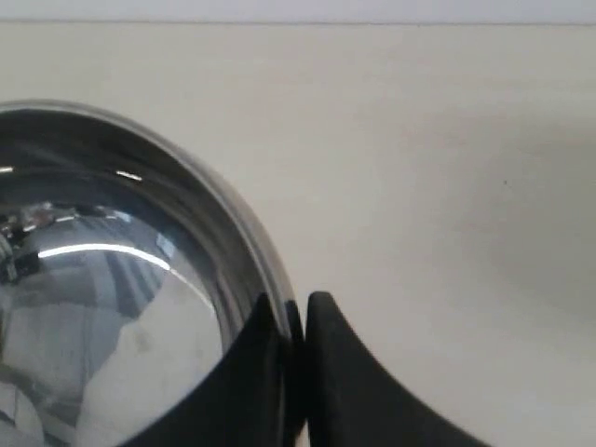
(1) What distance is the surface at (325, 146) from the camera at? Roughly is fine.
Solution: about 34 centimeters
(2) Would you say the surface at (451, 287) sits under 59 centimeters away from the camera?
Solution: yep
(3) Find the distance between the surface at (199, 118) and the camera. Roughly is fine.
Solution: about 37 centimeters
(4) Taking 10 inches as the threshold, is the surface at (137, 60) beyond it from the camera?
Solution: yep
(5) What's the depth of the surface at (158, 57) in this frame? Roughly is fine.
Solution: about 40 centimeters
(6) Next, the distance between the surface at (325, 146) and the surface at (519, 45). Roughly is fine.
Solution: about 16 centimeters
